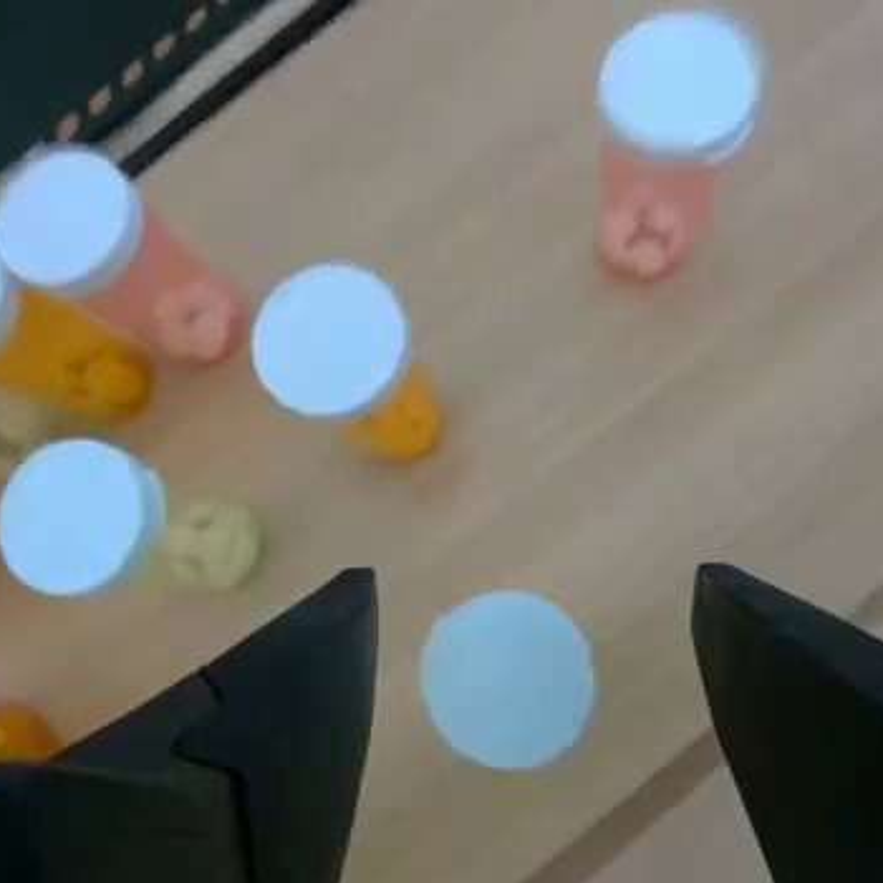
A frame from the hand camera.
the white cap located at (331,341) left-right offset from the jaws:
Left by 0.03 metres.
Own-frame vertical TCP shift toward the white cap located at (331,341):
Up.
the white cap located at (331,341) camera distance:
0.14 metres.
